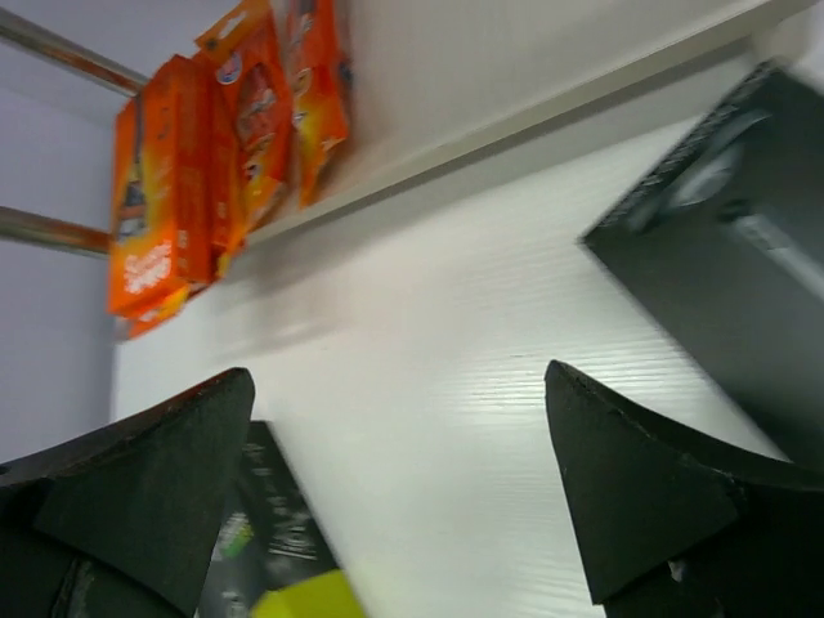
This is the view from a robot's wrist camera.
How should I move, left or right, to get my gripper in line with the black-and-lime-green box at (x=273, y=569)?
Left
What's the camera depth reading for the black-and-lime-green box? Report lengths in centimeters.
31.8 cm
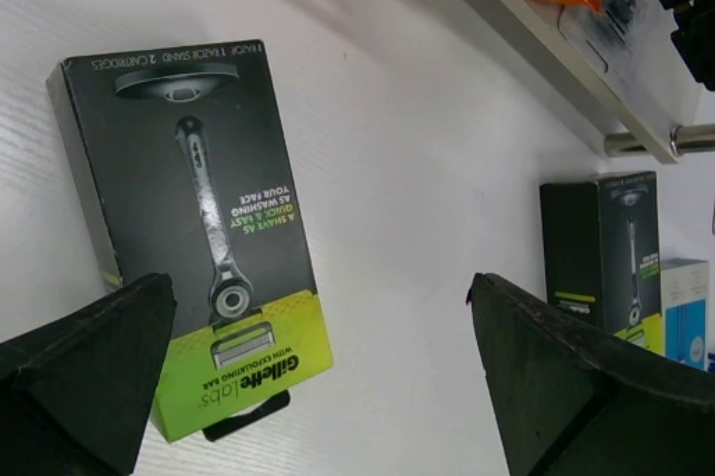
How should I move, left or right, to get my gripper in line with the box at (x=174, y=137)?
Left
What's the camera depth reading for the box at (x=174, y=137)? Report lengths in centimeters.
24.9 cm
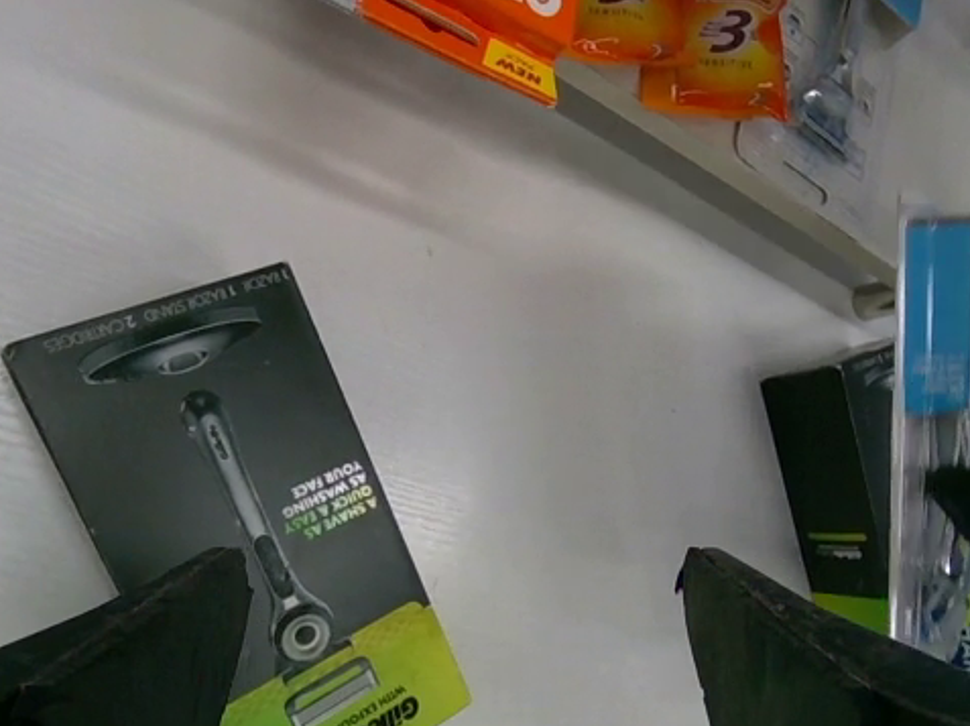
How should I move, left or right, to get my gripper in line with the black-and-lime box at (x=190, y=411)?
Left
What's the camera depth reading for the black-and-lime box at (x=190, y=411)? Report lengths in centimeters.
25.9 cm
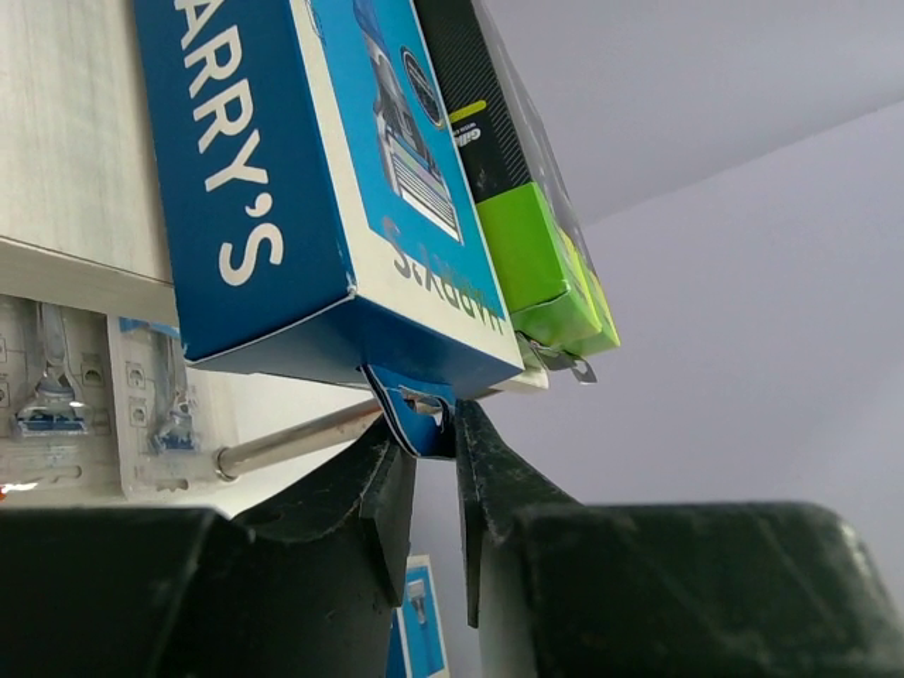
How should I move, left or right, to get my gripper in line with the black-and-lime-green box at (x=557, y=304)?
Right
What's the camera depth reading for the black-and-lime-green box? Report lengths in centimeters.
19.7 cm
